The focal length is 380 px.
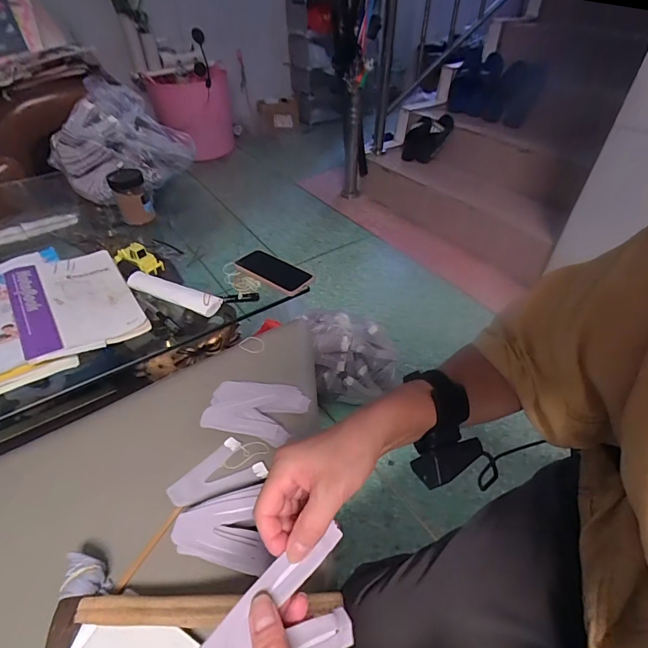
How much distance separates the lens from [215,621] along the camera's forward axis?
37.1cm

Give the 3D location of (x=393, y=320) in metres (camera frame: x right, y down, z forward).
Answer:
(0.242, -0.012, 1.338)

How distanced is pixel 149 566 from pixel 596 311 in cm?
52.2

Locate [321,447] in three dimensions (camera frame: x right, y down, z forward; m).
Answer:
(-0.002, 0.093, 0.291)

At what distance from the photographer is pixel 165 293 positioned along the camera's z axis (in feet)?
2.29

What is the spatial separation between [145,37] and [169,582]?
280.6 cm

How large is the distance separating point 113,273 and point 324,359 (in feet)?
1.62

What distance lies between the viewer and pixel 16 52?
1565 mm

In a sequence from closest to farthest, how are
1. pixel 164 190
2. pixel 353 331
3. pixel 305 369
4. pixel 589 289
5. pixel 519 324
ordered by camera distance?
pixel 589 289 → pixel 519 324 → pixel 305 369 → pixel 353 331 → pixel 164 190

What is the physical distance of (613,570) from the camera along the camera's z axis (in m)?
0.32

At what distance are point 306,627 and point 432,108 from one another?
8.591 ft

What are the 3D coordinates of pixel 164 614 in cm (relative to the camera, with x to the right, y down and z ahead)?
(-15.8, 28.8, 38.1)

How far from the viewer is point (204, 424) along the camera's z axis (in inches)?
21.16

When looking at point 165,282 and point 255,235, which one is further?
point 255,235

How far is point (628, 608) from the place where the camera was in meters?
0.31

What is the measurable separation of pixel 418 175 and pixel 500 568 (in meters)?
1.94

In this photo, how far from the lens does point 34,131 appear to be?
1415mm

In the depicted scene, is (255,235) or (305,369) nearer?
(305,369)

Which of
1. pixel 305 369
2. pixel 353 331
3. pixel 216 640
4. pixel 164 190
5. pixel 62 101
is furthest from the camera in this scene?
pixel 62 101

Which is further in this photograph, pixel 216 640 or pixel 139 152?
pixel 139 152

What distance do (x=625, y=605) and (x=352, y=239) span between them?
159.3 cm

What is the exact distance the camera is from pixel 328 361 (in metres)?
0.95

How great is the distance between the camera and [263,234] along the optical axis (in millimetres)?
1742
